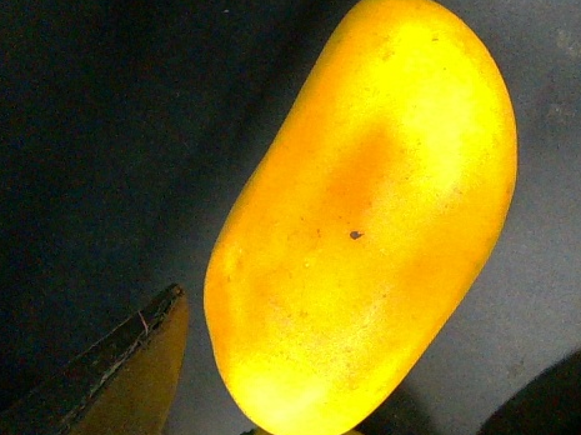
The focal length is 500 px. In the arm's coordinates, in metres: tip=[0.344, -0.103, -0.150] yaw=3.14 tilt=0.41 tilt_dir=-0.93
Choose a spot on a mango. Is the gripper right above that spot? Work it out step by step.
Mango: at (362, 200)
Going straight down, the gripper lands at: (395, 291)
Gap right in the picture ≈ -0.007 m
Gap up in the picture ≈ 0.020 m
Picture right, in the arm's axes = (cos(yaw), sin(yaw)) = (cos(3.14), sin(3.14)) = (-1.000, 0.002)
Picture up, in the arm's axes = (-sin(yaw), cos(yaw)) = (-0.002, -1.000)
Move = gap right × picture right + gap up × picture up = -0.007 × (-1.000, 0.002) + 0.020 × (-0.002, -1.000) = (0.007, -0.020) m
New position = tip + move = (0.344, -0.103) + (0.007, -0.020) = (0.351, -0.123) m
Distance to move = √(0.007² + (-0.020)²) = 0.021 m
Lined up (within 0.02 m)? 0.021 ≥ 0.02, so no
